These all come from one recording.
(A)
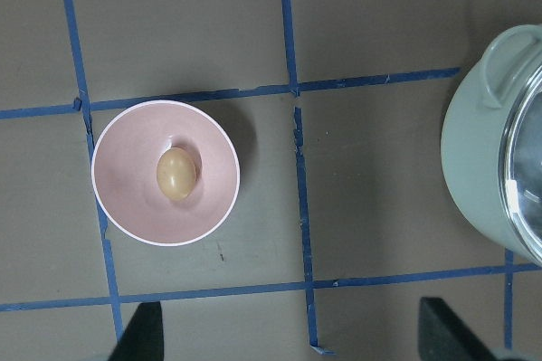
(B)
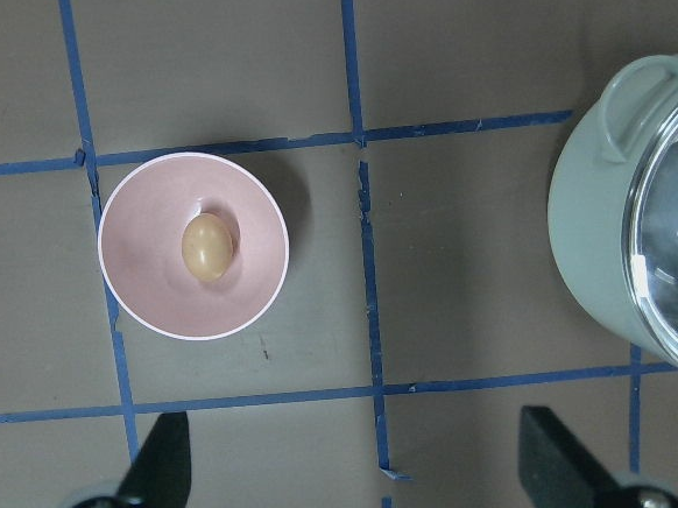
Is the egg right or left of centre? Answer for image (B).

Left.

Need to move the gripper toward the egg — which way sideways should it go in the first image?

Left.

